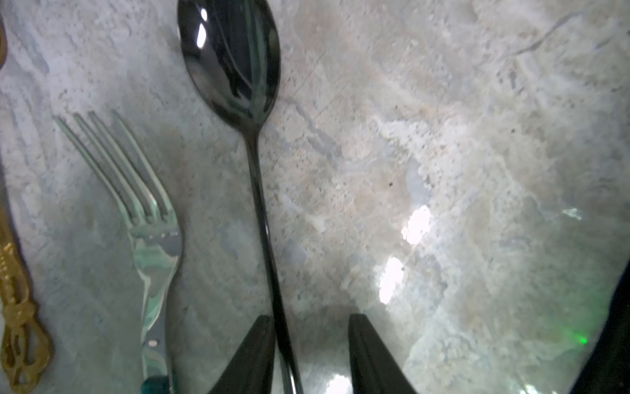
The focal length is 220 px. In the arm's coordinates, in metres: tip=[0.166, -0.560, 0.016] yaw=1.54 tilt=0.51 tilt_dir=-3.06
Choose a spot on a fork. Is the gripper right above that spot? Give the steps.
Fork: pixel (154, 230)
Where the gripper would land: (312, 317)
Offset right in the picture: about -0.073 m
Offset up in the picture: about 0.038 m
Picture right, in the arm's axes = (cos(yaw), sin(yaw)) = (cos(1.54), sin(1.54)) = (0.031, 1.000)
Picture up, in the arm's axes = (-sin(yaw), cos(yaw)) = (-1.000, 0.031)
Move = offset right * picture right + offset up * picture up = -0.073 * (0.031, 1.000) + 0.038 * (-1.000, 0.031) = (-0.040, -0.072) m
Target = tip + move = (0.166, -0.560) + (-0.040, -0.072) = (0.126, -0.632) m
Length of the move = sqrt((-0.040)^2 + (-0.072)^2) = 0.082 m
Lined up (within 0.02 m)? 0.082 >= 0.02, so no
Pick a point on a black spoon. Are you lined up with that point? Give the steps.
Black spoon: pixel (228, 33)
Where the gripper would land: (312, 317)
Offset right in the picture: about -0.034 m
Offset up in the picture: about 0.114 m
Picture right, in the arm's axes = (cos(yaw), sin(yaw)) = (cos(1.54), sin(1.54)) = (0.031, 1.000)
Picture up, in the arm's axes = (-sin(yaw), cos(yaw)) = (-1.000, 0.031)
Move = offset right * picture right + offset up * picture up = -0.034 * (0.031, 1.000) + 0.114 * (-1.000, 0.031) = (-0.115, -0.030) m
Target = tip + move = (0.166, -0.560) + (-0.115, -0.030) = (0.051, -0.590) m
Length of the move = sqrt((-0.115)^2 + (-0.030)^2) = 0.119 m
Lined up (within 0.02 m)? 0.119 >= 0.02, so no
